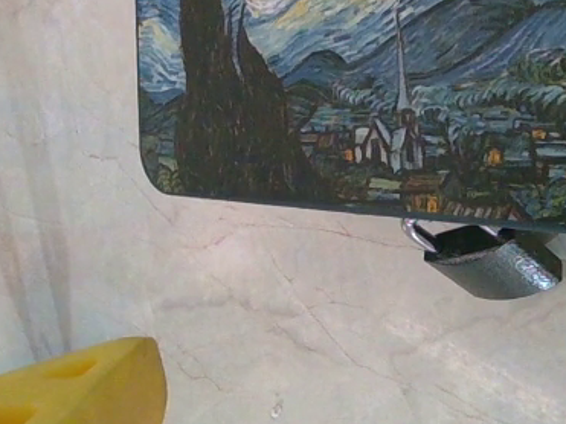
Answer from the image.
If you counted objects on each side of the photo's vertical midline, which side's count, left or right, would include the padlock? right
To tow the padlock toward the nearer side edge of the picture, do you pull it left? no
